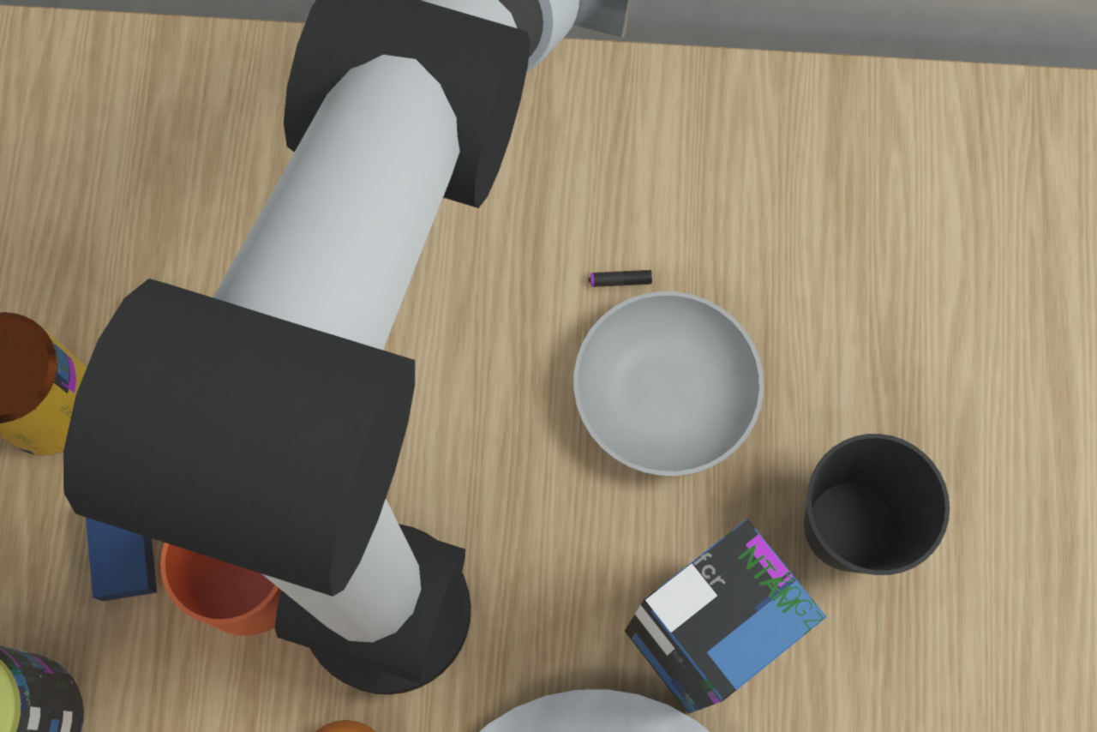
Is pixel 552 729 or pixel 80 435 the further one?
pixel 552 729

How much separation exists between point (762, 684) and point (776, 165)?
0.377 m

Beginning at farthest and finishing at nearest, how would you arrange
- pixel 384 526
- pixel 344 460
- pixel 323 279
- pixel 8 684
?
1. pixel 8 684
2. pixel 384 526
3. pixel 323 279
4. pixel 344 460

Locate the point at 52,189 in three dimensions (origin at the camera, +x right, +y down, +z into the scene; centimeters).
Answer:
(-36.4, -12.9, 113.2)

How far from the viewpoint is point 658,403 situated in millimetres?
1090

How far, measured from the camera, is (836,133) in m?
1.148

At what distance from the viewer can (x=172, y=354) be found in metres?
0.495

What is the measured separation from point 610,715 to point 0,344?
0.464 metres

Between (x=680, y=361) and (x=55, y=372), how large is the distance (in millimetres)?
424

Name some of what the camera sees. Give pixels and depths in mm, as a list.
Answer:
- battery (620, 278): 1107 mm
- box (722, 619): 857 mm

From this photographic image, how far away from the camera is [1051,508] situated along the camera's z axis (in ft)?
3.534

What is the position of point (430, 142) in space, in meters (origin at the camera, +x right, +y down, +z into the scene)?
(-0.050, -0.095, 0.657)

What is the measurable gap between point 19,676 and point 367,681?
217mm

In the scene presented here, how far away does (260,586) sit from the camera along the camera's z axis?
105.6cm

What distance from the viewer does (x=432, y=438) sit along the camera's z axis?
1.087 meters

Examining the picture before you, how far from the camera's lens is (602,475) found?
1.081 meters

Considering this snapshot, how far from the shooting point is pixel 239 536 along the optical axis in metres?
0.498

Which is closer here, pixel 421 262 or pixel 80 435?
pixel 80 435
